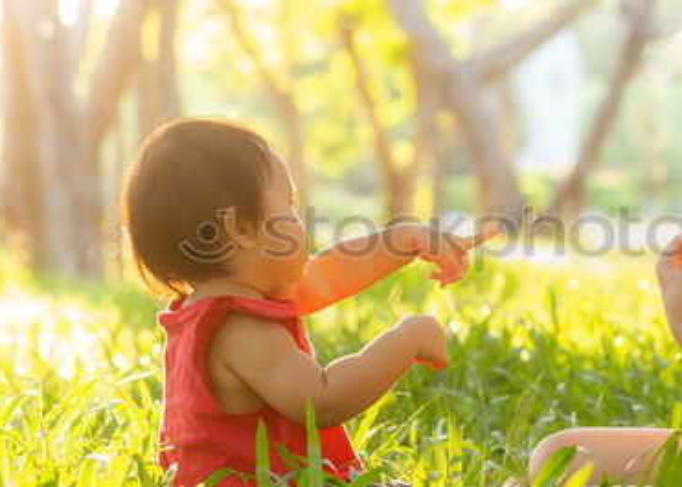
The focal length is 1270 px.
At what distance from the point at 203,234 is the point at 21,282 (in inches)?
269

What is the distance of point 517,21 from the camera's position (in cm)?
7053

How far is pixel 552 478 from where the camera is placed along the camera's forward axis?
2.31 meters

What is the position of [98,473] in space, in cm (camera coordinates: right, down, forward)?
(-48, 46, 259)

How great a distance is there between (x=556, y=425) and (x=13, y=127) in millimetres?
8608

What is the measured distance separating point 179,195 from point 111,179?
2027 centimetres

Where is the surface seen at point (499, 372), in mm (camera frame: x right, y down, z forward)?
(443, 361, 3528)

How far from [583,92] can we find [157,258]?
66373 millimetres

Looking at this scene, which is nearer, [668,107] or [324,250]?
[324,250]

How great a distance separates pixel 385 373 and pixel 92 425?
3.52 ft

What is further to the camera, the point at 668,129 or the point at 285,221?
the point at 668,129

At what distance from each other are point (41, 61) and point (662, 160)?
4573cm

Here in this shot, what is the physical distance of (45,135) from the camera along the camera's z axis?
378 inches

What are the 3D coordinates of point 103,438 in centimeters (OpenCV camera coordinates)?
(-55, 45, 302)

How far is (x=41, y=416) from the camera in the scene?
2.97 m

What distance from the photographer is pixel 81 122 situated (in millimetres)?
9962

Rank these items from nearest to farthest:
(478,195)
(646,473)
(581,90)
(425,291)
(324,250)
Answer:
1. (646,473)
2. (324,250)
3. (425,291)
4. (478,195)
5. (581,90)

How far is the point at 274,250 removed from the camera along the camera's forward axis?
8.02 ft

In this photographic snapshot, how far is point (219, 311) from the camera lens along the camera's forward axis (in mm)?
2363

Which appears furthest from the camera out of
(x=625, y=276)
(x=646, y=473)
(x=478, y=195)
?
(x=478, y=195)

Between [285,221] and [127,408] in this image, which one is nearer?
[285,221]

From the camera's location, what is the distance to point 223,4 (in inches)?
654

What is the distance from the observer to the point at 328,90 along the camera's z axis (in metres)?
24.3
